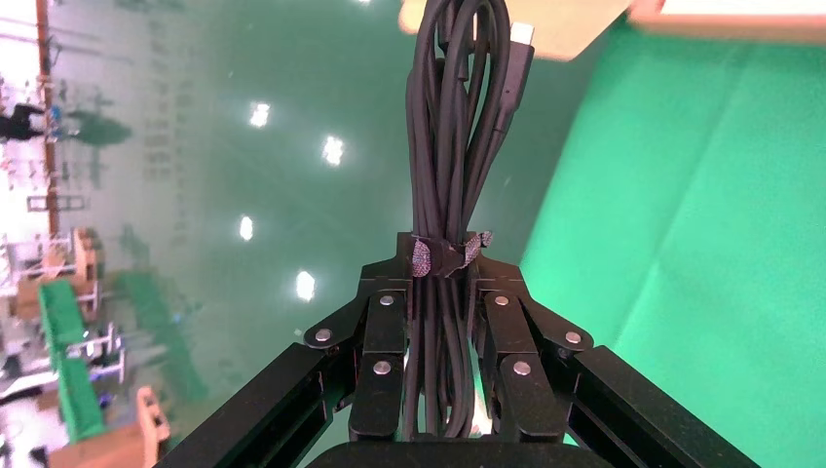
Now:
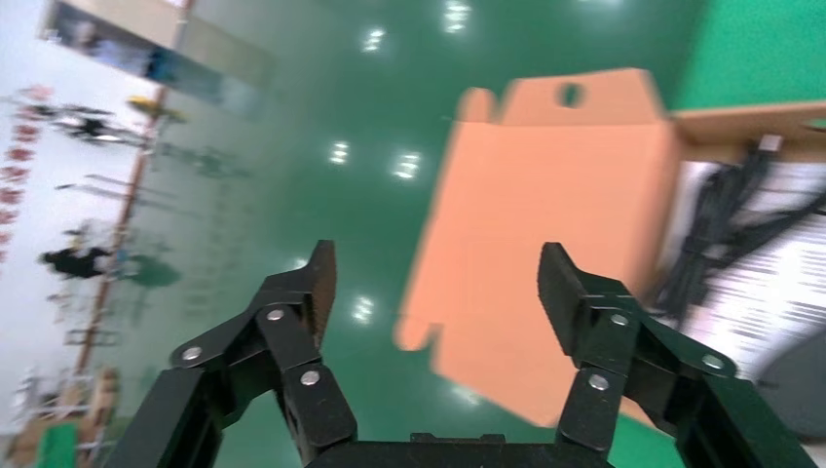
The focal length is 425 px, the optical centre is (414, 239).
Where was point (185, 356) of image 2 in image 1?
on the gripper
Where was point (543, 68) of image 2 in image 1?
out of view
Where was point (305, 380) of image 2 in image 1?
on the gripper
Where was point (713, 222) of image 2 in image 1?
out of view
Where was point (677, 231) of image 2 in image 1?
out of view
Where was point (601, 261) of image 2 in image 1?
out of view
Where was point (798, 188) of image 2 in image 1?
out of view
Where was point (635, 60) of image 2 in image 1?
out of view
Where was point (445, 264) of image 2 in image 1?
out of view
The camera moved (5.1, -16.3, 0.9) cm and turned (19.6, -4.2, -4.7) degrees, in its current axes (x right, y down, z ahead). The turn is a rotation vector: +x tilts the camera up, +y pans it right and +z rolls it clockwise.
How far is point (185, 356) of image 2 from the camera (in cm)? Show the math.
Match in image 1: it moves with the camera, so can't triangulate
Depth by eye ≈ 10.1 cm
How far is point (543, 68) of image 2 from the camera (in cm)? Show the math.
Match in image 1: out of view, so can't triangulate
Depth by eye ≈ 54.1 cm
